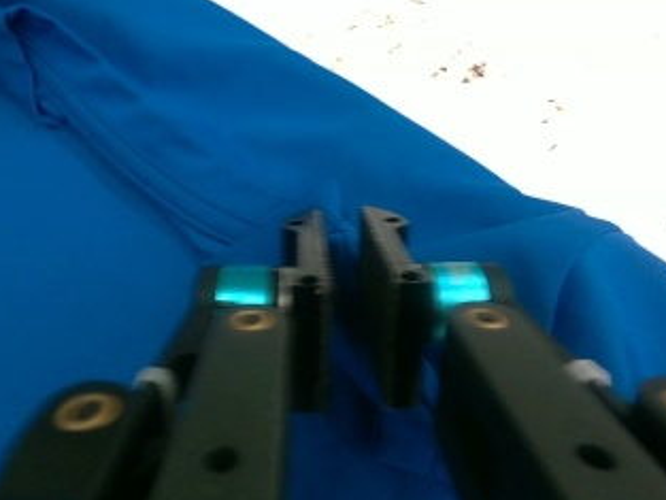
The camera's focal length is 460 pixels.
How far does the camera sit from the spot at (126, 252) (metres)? 0.125 m
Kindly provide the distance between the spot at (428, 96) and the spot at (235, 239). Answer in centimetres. 9.9 cm
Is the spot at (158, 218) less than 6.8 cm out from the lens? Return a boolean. False
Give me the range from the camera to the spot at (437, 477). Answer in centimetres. 9.3 cm
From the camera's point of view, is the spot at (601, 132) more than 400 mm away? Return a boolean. False
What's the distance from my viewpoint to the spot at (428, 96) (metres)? 0.178 m
